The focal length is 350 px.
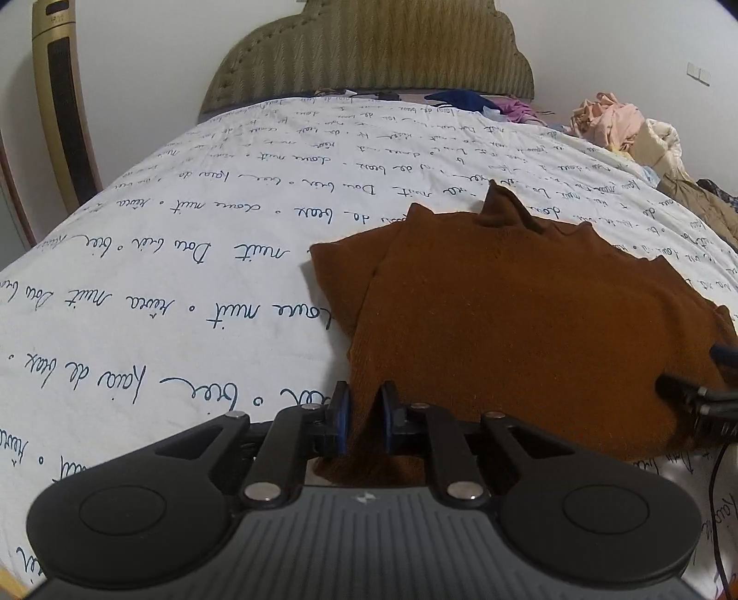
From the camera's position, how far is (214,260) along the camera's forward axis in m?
0.261

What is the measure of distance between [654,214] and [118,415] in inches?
29.11

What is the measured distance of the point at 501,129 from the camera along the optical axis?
0.637 metres

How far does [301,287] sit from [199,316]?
0.077m

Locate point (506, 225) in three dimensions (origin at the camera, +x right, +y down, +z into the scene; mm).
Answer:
(142, -81, 319)

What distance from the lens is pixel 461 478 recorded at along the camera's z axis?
62mm

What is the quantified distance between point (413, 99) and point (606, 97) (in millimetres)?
807

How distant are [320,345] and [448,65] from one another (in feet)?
5.766

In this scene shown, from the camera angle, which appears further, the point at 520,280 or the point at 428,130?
the point at 428,130

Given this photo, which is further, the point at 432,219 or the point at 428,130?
the point at 428,130

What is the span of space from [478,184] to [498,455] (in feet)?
1.371

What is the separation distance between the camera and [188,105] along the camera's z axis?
0.917m

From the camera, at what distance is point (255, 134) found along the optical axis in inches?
18.99

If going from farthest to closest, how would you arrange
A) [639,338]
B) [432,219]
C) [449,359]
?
[432,219] → [639,338] → [449,359]

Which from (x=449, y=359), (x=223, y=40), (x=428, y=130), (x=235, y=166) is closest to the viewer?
(x=449, y=359)

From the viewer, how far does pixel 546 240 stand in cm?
31.7

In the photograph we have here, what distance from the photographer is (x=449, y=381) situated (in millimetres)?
166

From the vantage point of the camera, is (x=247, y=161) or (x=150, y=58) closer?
(x=247, y=161)

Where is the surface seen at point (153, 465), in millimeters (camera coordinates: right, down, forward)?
(-47, 36, 61)

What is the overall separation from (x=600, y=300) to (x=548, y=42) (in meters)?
2.524

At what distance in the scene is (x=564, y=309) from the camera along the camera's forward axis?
21.4 cm

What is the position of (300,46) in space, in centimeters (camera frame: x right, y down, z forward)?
(-23.1, -94.0, 97.5)

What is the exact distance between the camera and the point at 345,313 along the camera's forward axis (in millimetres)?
218
